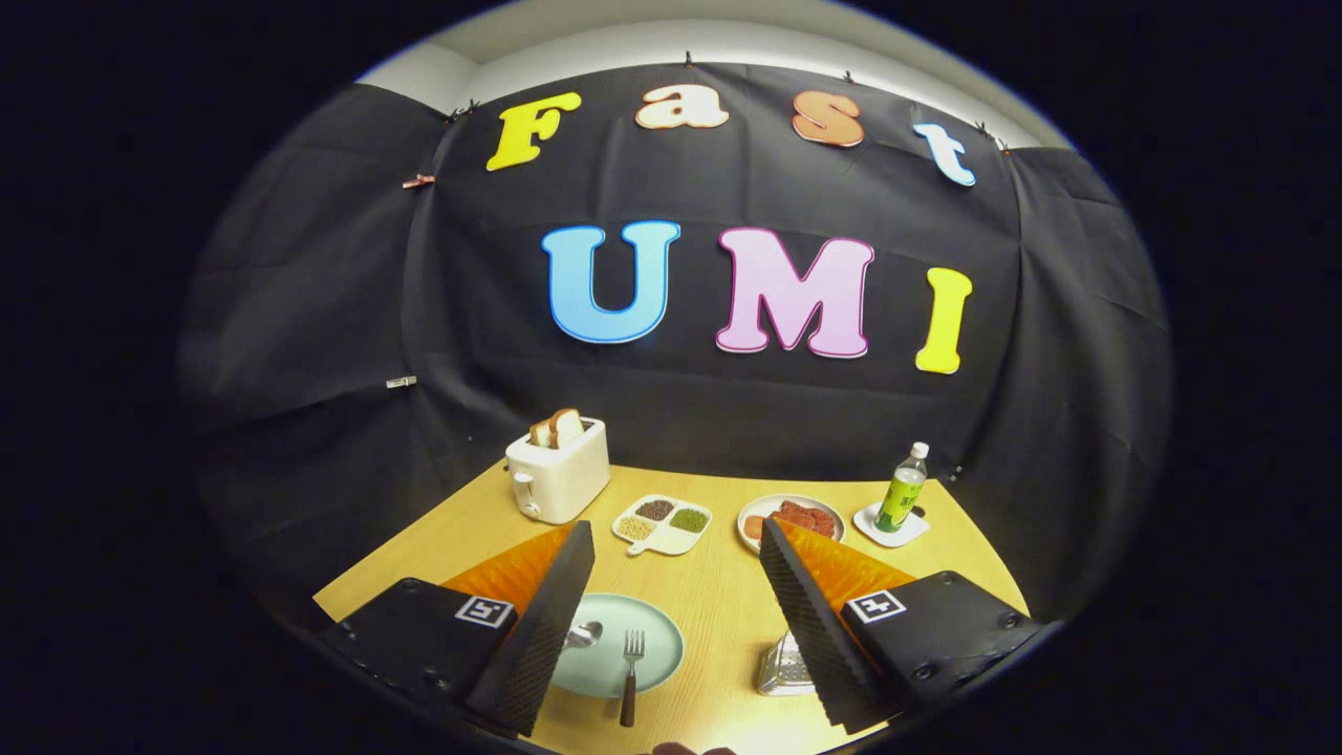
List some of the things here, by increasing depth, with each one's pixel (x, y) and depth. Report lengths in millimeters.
- green bottle: [909, 477], 476 mm
- white coaster: [913, 526], 510 mm
- white divided dish: [666, 539], 540 mm
- white toaster: [550, 486], 540 mm
- red meat: [816, 520], 554 mm
- bread slice: [565, 426], 634 mm
- blue letter: [571, 250], 741 mm

